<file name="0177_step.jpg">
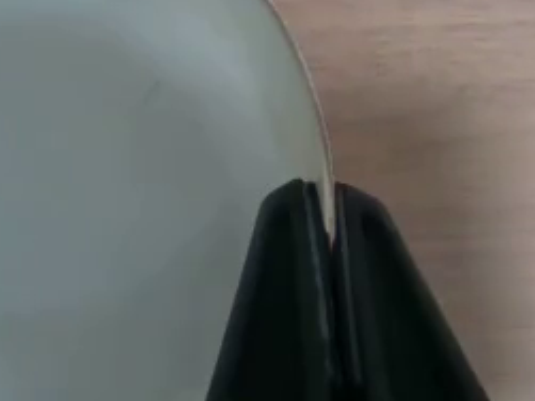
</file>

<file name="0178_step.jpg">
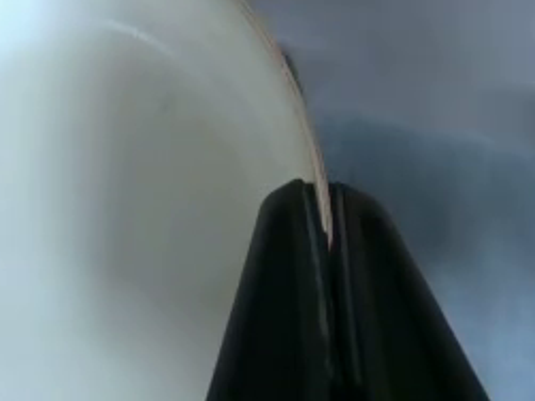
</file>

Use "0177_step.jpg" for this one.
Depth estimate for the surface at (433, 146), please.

131 millimetres

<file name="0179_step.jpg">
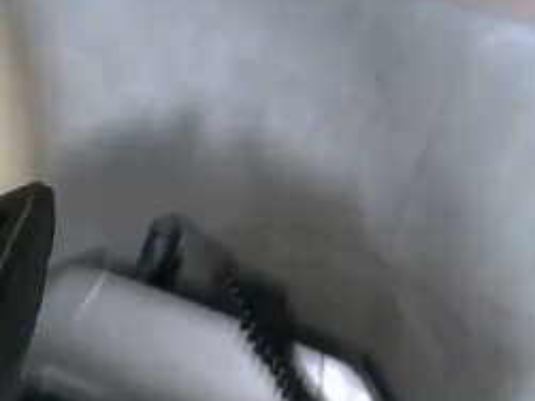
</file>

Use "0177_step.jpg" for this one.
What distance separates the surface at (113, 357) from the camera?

151 millimetres

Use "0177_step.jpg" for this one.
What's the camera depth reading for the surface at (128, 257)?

152 millimetres

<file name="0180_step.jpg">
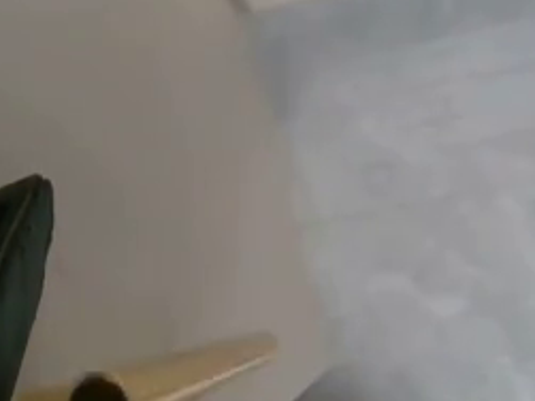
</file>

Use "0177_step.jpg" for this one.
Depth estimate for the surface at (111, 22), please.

150 millimetres

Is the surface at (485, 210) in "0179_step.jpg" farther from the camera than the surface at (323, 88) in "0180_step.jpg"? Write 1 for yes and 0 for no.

0

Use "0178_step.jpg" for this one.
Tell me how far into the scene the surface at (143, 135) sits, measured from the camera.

154 millimetres

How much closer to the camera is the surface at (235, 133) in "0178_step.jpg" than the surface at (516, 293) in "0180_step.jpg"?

619 millimetres

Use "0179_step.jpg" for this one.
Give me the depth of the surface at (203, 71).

748 millimetres

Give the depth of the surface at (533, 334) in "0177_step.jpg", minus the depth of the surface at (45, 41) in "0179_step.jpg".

-663 millimetres

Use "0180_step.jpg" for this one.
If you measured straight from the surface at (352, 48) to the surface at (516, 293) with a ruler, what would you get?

334 millimetres

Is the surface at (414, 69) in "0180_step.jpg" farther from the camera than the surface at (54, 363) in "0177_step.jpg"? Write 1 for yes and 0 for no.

1

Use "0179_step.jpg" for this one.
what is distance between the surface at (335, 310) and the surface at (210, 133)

229 millimetres

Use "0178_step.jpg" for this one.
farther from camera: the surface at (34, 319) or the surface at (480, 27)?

The surface at (480, 27)

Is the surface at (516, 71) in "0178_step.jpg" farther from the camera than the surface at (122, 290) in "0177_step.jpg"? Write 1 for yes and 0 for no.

1

